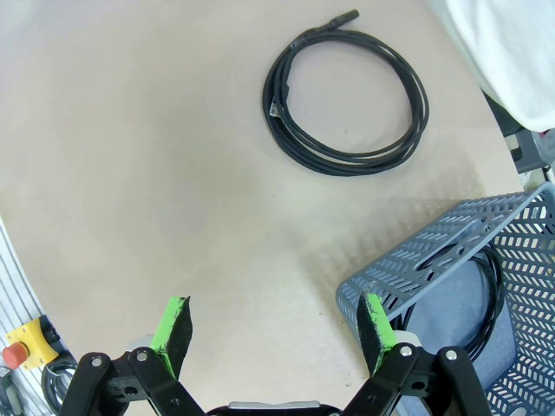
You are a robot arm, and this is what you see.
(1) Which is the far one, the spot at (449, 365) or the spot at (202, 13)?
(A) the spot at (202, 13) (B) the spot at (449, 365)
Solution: A
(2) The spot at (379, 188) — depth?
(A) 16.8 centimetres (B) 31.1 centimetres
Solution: B
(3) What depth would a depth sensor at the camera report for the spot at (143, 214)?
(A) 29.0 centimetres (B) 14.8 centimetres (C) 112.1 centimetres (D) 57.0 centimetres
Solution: A
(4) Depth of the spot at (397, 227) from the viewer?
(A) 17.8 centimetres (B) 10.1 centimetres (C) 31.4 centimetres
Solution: C
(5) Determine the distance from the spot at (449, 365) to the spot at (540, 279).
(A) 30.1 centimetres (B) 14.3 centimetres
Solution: A
